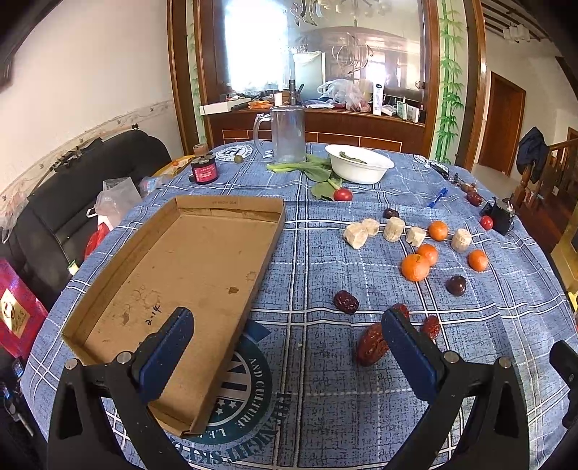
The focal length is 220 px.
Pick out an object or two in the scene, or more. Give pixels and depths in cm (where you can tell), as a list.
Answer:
- oranges [415,268]: 22.9 cm
- red dates [372,347]: 16.4 cm
- cardboard tray [267,250]

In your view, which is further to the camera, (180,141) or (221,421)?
(180,141)

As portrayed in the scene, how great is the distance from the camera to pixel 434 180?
0.469 m

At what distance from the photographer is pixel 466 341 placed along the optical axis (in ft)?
0.545

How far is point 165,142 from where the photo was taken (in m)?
1.319

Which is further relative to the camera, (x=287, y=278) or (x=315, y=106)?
(x=315, y=106)

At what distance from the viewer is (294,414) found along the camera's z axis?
140 mm

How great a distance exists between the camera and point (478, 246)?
279 millimetres

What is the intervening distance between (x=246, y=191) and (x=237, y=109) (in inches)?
33.77

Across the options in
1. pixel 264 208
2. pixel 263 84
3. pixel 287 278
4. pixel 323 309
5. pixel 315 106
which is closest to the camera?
pixel 323 309

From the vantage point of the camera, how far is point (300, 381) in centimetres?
16.4

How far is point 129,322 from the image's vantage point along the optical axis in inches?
7.85

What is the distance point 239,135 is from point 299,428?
1.281m

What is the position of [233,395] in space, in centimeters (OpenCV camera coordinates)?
(-4.7, 13.0, 15.4)

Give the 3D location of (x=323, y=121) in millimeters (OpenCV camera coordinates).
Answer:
(161, -559, 904)

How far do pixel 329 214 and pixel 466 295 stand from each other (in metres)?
0.239

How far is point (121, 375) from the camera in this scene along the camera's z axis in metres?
0.050

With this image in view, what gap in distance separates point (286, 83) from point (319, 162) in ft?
2.996
